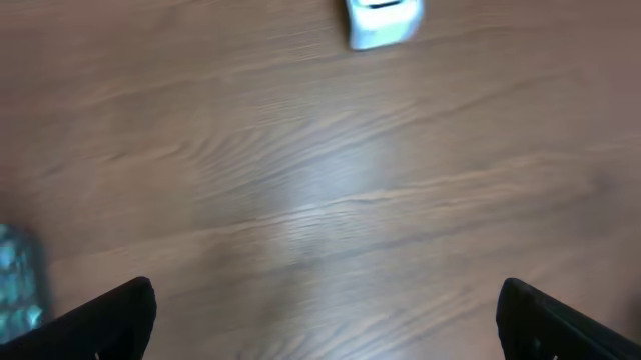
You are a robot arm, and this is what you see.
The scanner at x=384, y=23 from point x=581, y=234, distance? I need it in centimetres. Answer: 42.9
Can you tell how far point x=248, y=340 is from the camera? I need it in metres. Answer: 0.420
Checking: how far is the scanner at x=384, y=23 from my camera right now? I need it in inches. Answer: 17.3
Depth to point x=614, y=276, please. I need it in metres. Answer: 0.482
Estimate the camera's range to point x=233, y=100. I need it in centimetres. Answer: 46.2
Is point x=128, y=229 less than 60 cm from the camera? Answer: yes
